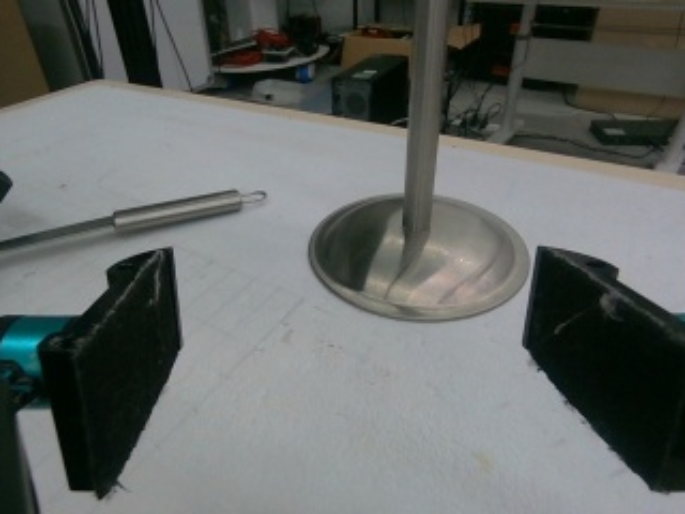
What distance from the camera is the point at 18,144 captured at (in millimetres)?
517

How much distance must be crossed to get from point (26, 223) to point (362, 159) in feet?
0.992

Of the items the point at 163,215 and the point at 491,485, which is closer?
the point at 491,485

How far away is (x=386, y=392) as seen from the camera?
229 mm

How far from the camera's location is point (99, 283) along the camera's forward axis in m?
0.301

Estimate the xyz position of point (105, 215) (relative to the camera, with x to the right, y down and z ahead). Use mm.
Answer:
(-199, -35, 376)

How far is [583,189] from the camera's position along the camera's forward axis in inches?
15.40

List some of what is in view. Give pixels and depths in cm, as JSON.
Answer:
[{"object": "ladle", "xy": [172, 213], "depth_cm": 34.9}]

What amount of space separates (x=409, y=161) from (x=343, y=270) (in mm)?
79

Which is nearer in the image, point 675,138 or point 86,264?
point 86,264

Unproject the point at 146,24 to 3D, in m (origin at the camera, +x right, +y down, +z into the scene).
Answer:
(-0.565, -0.671, 1.291)

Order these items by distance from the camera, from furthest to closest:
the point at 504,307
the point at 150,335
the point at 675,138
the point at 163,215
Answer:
the point at 675,138, the point at 163,215, the point at 504,307, the point at 150,335

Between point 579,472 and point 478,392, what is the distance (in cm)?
5.0

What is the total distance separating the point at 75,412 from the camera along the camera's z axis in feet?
0.203

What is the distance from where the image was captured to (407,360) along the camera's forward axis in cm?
24.5

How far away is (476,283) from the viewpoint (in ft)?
0.946

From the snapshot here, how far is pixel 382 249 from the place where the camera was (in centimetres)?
31.0

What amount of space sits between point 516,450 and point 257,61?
2.897 meters
